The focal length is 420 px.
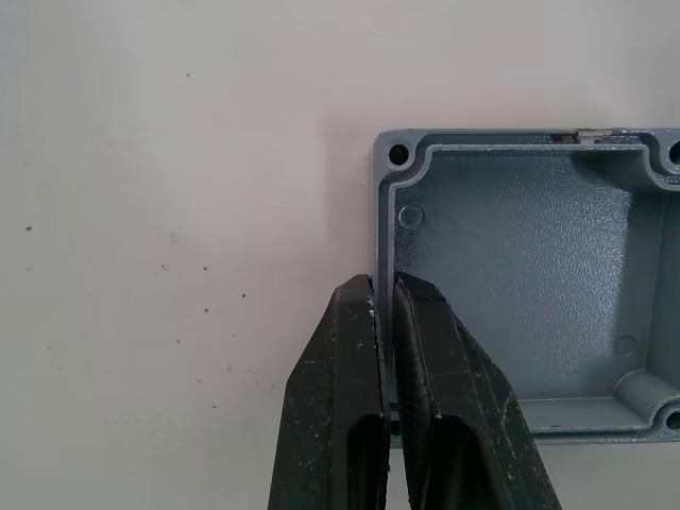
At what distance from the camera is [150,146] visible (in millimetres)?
102

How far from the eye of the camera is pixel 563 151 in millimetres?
85

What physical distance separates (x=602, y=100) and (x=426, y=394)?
9.2cm

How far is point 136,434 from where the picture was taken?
11.1cm

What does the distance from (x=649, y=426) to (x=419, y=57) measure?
9.9 cm

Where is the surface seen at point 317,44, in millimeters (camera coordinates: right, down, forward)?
(-5, -50, 99)

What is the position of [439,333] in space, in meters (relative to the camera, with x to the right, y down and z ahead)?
(0.017, 0.013, 0.071)

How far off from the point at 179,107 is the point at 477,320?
89 millimetres

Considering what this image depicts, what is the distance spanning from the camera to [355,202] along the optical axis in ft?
0.346

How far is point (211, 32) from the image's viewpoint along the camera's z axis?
99 millimetres

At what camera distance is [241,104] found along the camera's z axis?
0.331 ft

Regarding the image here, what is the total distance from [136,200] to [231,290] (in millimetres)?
32

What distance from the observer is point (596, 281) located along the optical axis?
9.8 centimetres

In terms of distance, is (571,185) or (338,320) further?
(571,185)

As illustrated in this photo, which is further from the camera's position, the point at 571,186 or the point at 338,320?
the point at 571,186

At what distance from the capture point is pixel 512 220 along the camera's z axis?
0.097m

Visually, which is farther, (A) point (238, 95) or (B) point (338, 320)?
(A) point (238, 95)

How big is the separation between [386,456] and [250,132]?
78 mm

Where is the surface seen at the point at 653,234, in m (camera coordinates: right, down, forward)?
(0.073, -0.005, 0.096)

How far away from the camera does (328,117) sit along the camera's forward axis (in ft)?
0.334
